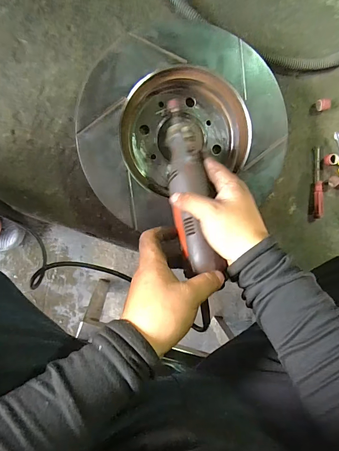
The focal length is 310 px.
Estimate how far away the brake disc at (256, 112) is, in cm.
38.7
